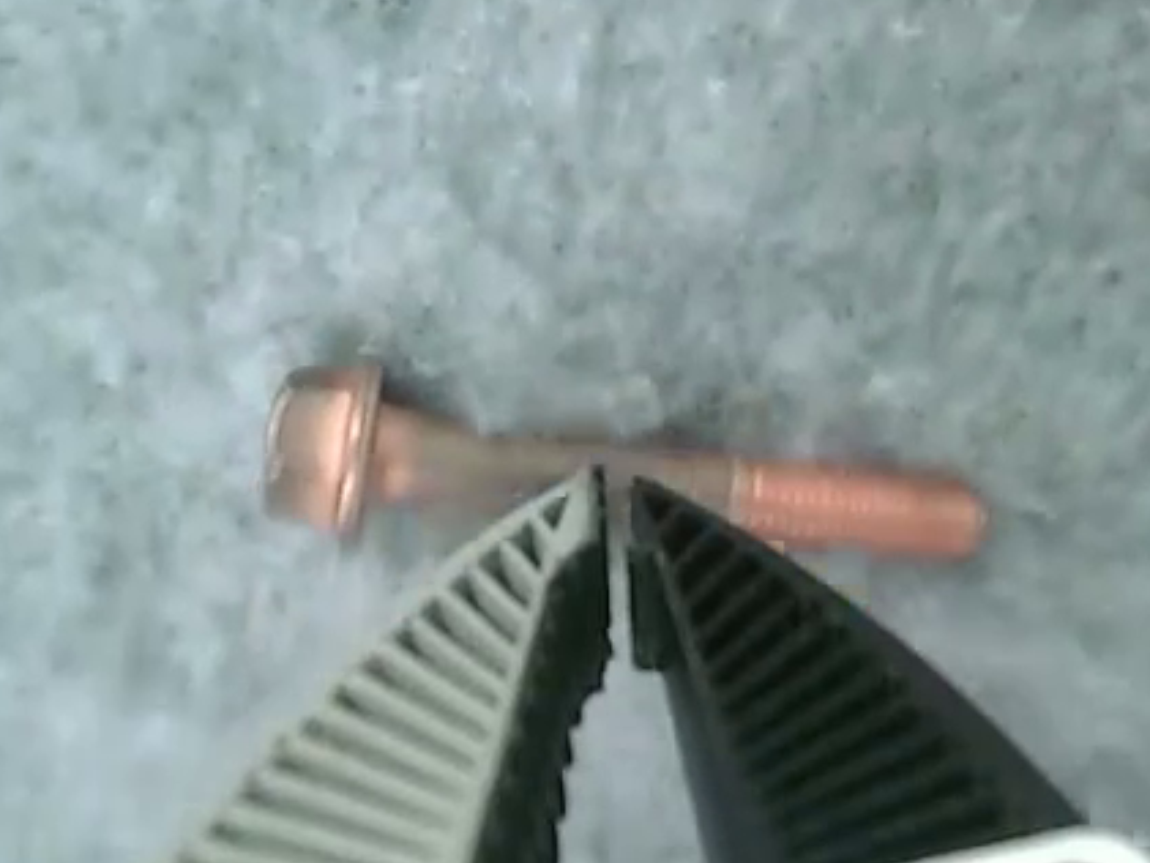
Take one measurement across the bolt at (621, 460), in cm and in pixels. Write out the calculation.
Real size ≈ 7.2 cm
Endpoints: (267, 447), (944, 472)
Size in pixels = √((944 − 267)² + (472 − 447)²) = 677 px
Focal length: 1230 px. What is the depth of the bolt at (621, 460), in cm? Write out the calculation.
Depth = focal length × real size ÷ size in pixels = 1230 × 7.2 ÷ 677 = 13.1 cm
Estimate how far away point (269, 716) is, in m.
0.136
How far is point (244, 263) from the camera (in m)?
0.127
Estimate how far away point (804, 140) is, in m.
0.126
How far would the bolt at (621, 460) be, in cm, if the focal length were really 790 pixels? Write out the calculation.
Depth = focal length × real size ÷ size in pixels = 790 × 7.2 ÷ 677 = 8.4 cm
